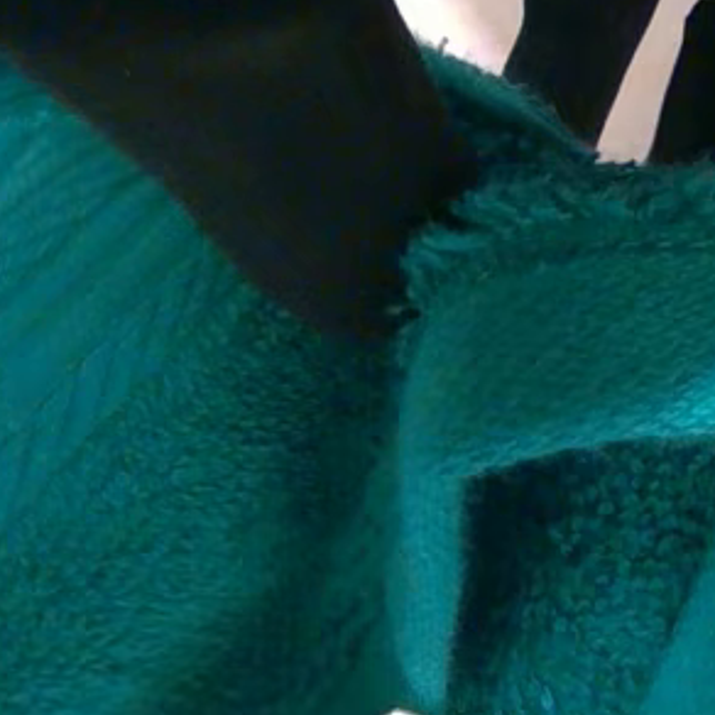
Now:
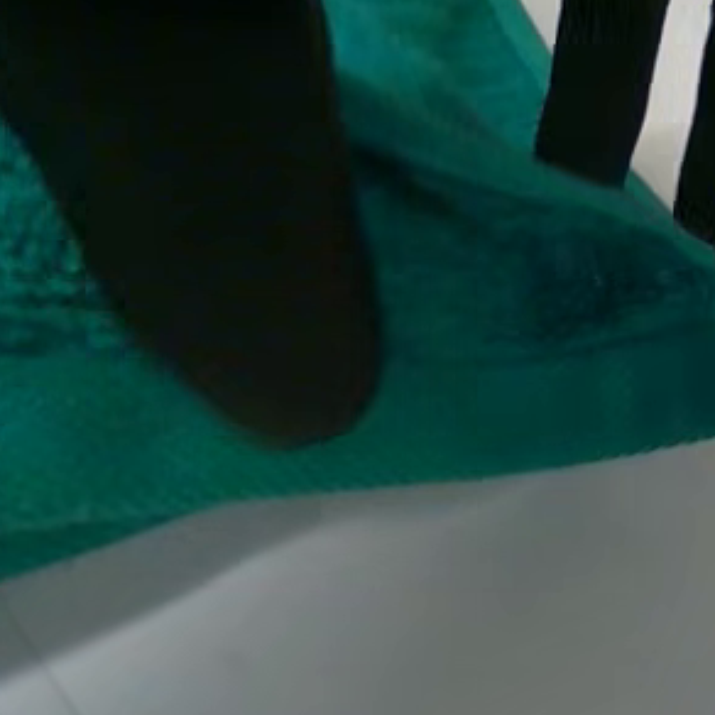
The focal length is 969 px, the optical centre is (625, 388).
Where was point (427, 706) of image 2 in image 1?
out of view
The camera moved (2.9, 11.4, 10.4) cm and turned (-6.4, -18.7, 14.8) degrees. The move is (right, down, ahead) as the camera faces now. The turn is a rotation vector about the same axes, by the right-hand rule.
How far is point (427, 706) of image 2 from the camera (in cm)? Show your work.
In image 1: out of view, so can't triangulate
Depth by eye ≈ 11.7 cm
